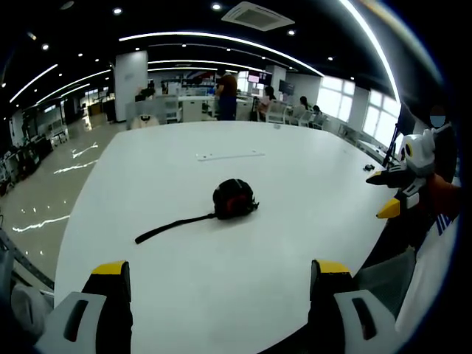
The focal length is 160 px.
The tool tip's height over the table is 154 millimetres.
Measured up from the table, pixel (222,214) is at 19 millimetres.
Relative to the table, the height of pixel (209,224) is 0 millimetres.
